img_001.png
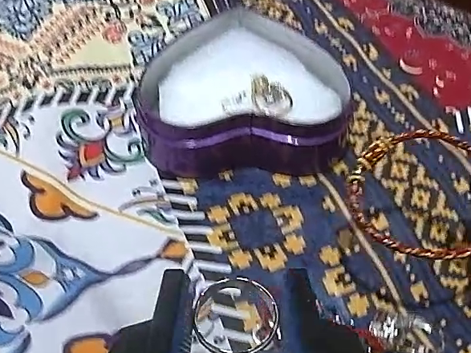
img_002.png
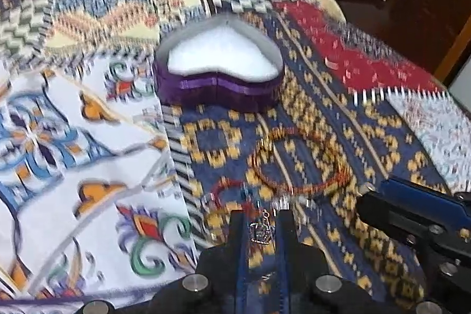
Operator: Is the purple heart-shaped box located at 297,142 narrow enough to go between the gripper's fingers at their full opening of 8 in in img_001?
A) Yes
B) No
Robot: A
